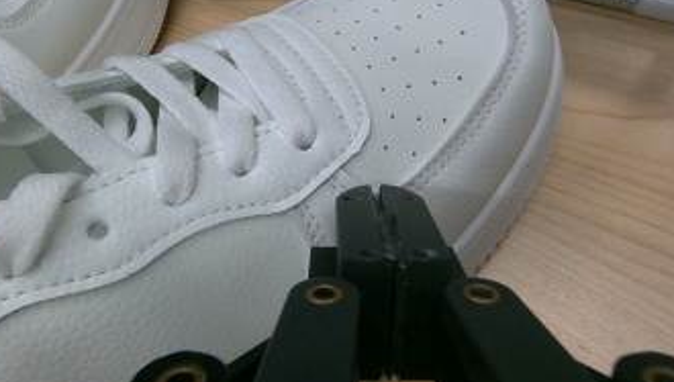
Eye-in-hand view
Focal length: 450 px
Is the distance from the camera to the surface at (x=581, y=160) smaller than the distance from the camera to the surface at (x=129, y=195)? Answer: no
How far from the camera would you say the surface at (x=233, y=211) is, in centimeters? Answer: 9.7 centimeters
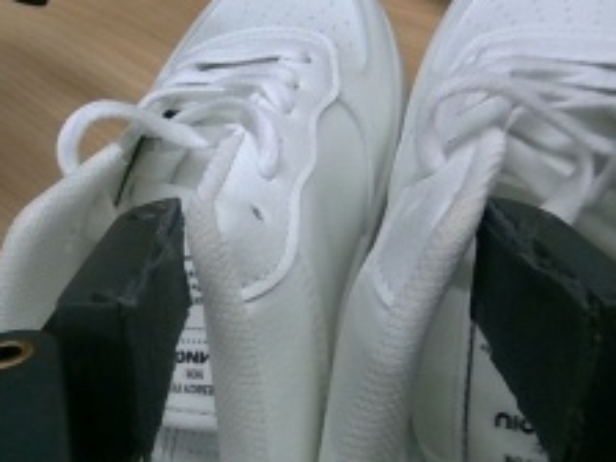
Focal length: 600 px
Is the distance from the camera to the surface at (x=20, y=103) smaller than the distance from the camera to the surface at (x=42, y=383)? Answer: no
How far from the camera would you say the surface at (x=446, y=350) is, in centimeters? Answer: 14.0 centimeters
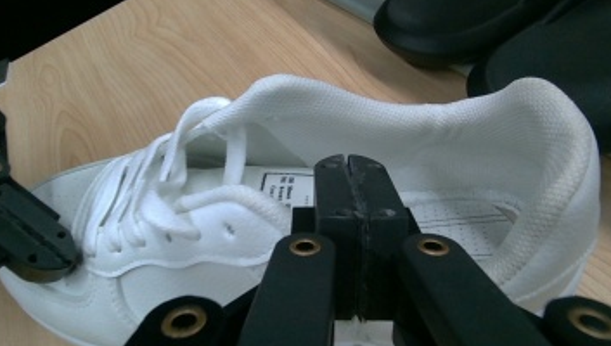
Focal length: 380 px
Is the distance from the camera to the surface at (x=276, y=282) smaller than the distance from the camera to the surface at (x=160, y=120)? Answer: yes
How far from the camera would you say the surface at (x=239, y=66) is, in centimeters? Answer: 31.4 centimeters
